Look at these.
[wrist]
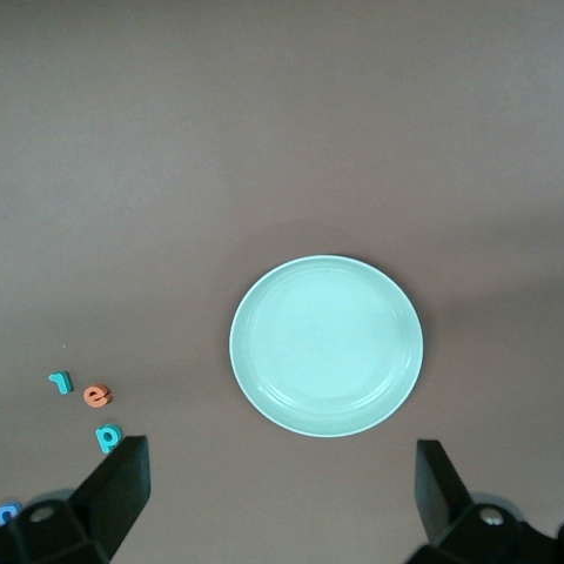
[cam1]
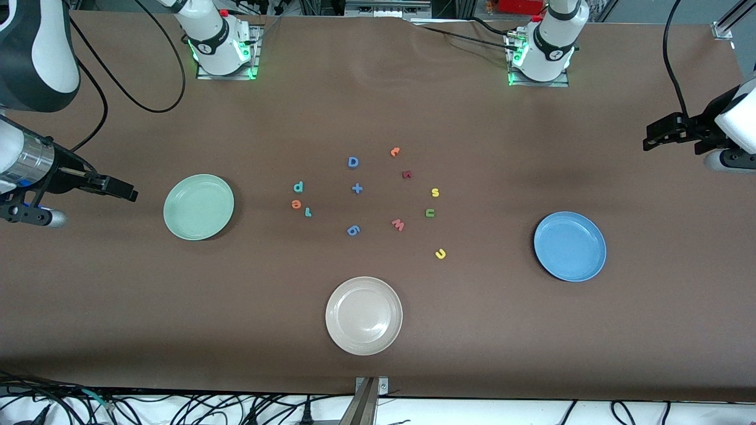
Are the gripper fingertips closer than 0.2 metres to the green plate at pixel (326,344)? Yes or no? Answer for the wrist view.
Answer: No.
